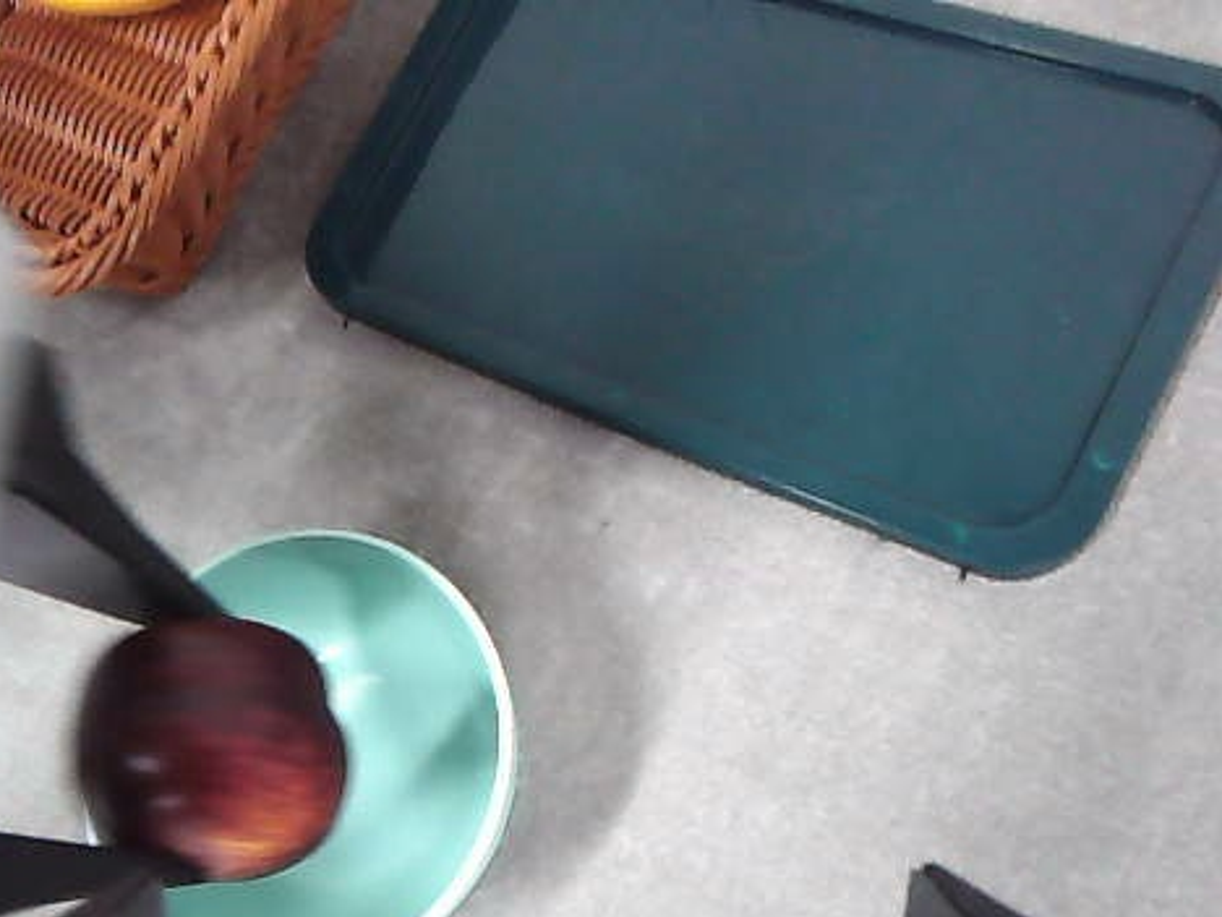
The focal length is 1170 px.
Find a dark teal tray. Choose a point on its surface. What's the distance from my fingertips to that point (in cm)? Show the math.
Where the fingertips would meet: at (544, 906), depth ≈ 12.3 cm
Dark teal tray: at (802, 249), depth ≈ 36.2 cm
Ahead = object depth - fingertip depth = 36.2 - 12.3 = 23.9 cm
Right of the fingertips ≈ 8.1 cm
Down from the fingertips ≈ -14.5 cm
Distance = sqrt(ahead^2 + right^2 + down^2) = sqrt(23.9^2 + 8.1^2 + (-14.5)^2) = 29.1 cm
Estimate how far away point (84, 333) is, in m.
0.428
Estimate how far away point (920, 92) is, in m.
0.365
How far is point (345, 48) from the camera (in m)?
0.430
